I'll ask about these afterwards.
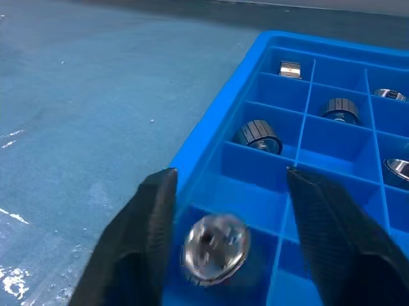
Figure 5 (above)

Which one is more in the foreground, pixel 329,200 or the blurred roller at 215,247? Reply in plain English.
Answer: Of pixel 329,200 and the blurred roller at 215,247, the shallower in depth is pixel 329,200.
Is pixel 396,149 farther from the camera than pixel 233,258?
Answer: Yes.
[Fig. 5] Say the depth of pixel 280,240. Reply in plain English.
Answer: The camera is separated from pixel 280,240 by 11.9 centimetres.
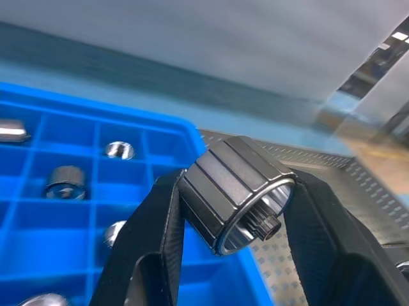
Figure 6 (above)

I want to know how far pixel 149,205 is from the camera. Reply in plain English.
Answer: From the lens, pixel 149,205 is about 7.3 centimetres away.
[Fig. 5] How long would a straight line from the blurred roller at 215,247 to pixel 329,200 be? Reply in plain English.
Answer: The 3D distance between the blurred roller at 215,247 and pixel 329,200 comes to 6.5 centimetres.
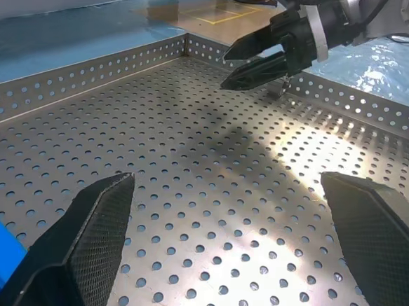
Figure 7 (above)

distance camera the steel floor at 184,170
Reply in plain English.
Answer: By my estimate, the steel floor at 184,170 is 26.3 centimetres from the camera.
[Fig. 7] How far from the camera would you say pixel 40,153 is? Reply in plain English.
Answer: The depth at pixel 40,153 is 26.1 centimetres.
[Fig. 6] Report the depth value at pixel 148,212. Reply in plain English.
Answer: The depth of pixel 148,212 is 7.1 centimetres.
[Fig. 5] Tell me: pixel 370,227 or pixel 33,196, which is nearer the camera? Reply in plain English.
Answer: Comparing pixel 370,227 with pixel 33,196, the nearer to the camera is pixel 370,227.
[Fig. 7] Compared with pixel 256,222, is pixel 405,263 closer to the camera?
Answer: Yes.
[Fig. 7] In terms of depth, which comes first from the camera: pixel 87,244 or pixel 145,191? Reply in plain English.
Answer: Between pixel 87,244 and pixel 145,191, the one more in the foreground is pixel 87,244.
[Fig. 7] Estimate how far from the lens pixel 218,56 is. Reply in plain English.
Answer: From where the picture was taken, pixel 218,56 is about 46.6 centimetres away.
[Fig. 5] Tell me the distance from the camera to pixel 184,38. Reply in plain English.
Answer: From where the picture was taken, pixel 184,38 is about 42.1 centimetres away.
